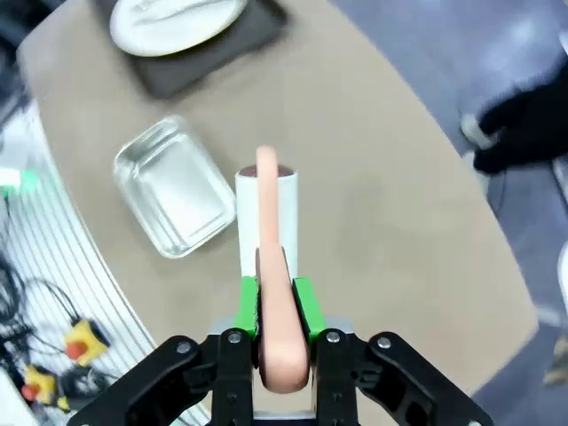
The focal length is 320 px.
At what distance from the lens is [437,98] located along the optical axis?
53.01 inches

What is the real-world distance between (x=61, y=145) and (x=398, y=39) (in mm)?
1517

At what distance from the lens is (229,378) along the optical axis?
86 millimetres

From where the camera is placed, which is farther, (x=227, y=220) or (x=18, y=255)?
(x=18, y=255)

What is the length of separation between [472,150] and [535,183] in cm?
42.5

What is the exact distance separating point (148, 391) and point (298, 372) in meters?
0.051

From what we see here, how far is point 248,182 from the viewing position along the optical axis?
0.198 meters

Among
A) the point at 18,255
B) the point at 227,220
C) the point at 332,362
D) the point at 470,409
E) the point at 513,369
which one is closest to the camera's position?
the point at 470,409

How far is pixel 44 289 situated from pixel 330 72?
2.541 ft

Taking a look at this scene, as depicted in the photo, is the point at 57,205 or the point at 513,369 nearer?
the point at 57,205

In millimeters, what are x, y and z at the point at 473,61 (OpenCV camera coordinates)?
(997, -832, 1365)

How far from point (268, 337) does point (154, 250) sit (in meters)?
0.409

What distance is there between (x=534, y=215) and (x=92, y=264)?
182.5 centimetres

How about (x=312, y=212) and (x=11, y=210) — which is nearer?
(x=312, y=212)

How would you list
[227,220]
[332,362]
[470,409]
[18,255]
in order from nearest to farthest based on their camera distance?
[470,409] < [332,362] < [227,220] < [18,255]

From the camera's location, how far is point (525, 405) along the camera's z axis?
4.093ft

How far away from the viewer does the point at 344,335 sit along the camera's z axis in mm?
107

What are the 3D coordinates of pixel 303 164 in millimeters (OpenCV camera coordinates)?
(27, -81, 483)

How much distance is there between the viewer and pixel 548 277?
128.1cm

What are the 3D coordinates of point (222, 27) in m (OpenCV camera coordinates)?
(-0.108, -0.323, 0.475)

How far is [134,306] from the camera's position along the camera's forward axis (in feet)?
1.524

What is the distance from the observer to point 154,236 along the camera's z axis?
1.371 ft

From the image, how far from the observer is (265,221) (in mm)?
184
